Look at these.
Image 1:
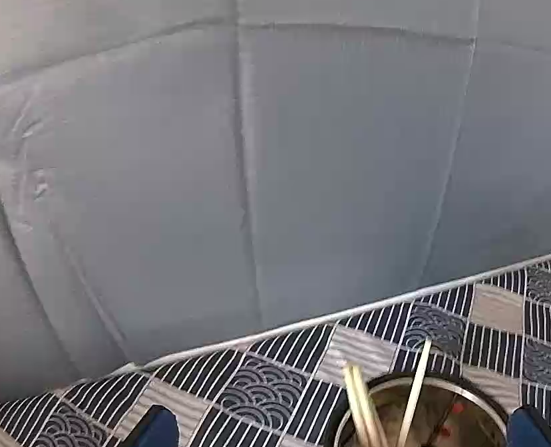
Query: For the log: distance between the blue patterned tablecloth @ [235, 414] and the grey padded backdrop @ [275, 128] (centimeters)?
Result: 26.4 cm.
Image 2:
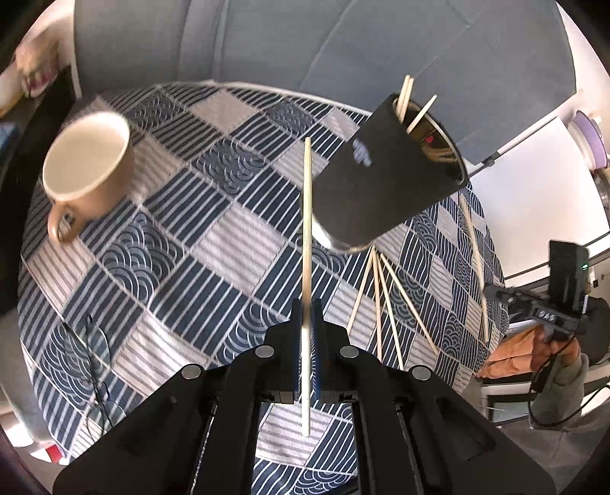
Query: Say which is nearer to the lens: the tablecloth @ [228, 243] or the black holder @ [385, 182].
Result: The black holder.
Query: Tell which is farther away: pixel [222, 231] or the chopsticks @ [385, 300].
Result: The chopsticks @ [385, 300].
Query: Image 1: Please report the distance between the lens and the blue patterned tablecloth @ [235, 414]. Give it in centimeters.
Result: 36.6 cm.
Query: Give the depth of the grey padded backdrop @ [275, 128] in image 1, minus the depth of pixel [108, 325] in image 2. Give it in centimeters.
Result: 16.4 cm.
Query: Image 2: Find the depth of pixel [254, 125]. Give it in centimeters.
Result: 29.9 cm.
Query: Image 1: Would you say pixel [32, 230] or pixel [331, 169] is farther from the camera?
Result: Pixel [331, 169].
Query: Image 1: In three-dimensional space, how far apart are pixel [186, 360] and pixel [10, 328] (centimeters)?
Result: 19.4 cm.
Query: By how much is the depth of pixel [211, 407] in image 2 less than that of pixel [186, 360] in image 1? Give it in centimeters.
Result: 35.8 cm.
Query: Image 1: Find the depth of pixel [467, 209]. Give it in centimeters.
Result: 43.4 cm.
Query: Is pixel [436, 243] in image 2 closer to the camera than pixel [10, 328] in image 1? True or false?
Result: False.
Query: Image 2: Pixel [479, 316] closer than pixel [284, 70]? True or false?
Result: False.
